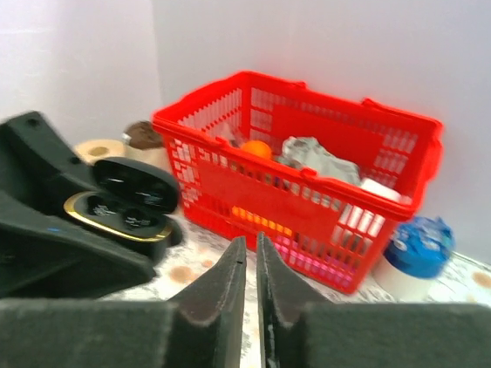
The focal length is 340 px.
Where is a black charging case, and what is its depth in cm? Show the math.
Location: (138, 192)
Endpoints: (114, 238), (148, 165)
Apparent size = √((148 - 114)² + (238 - 165)²) = 81 px
Real size ≈ 4.0 cm
Depth = focal length × real size / apparent size = 340 × 4.0 / 81 = 16.8 cm
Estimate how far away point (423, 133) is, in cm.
64.9
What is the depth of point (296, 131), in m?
0.78
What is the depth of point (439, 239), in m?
0.56
